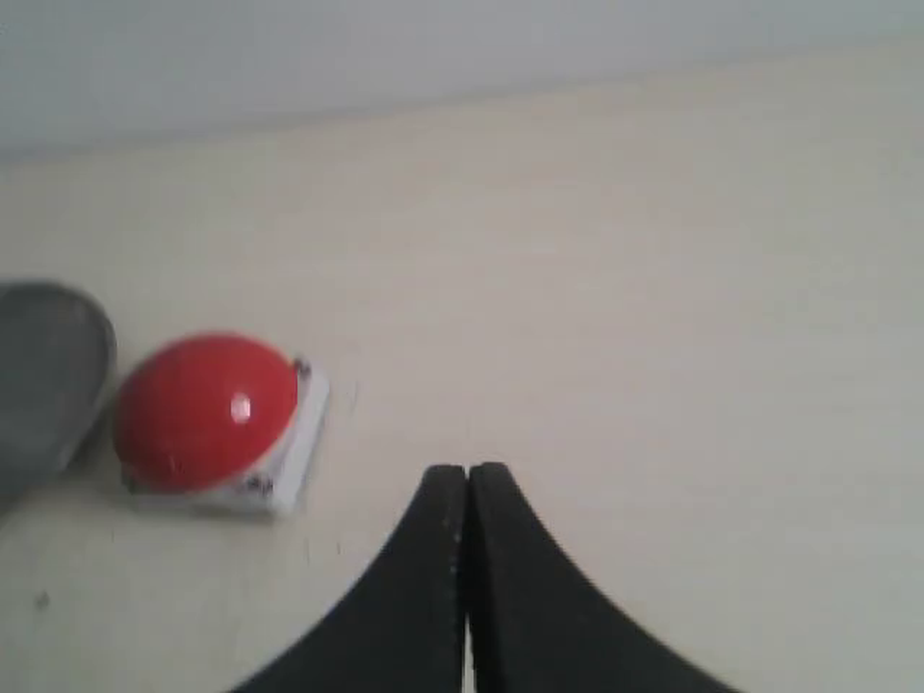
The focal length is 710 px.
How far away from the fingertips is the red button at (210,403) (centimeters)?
roughly 23.3 centimetres

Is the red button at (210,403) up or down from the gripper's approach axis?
down

